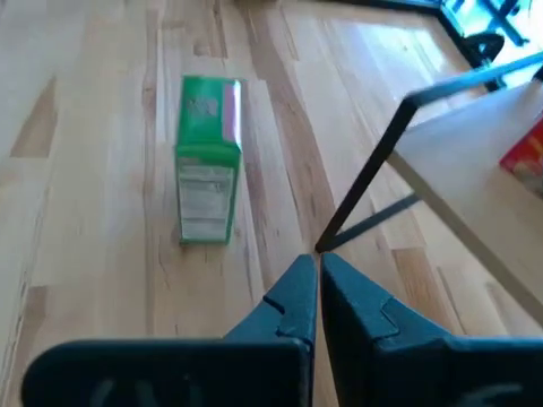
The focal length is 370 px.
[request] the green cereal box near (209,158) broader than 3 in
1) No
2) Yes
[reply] 1)
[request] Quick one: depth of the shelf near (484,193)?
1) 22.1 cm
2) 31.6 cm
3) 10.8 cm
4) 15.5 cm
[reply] 1)
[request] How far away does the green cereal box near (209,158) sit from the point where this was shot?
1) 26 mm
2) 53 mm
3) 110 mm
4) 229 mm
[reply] 4)
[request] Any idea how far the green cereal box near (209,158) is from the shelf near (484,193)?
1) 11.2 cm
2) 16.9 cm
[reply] 2)
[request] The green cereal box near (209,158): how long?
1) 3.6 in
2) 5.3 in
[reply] 2)
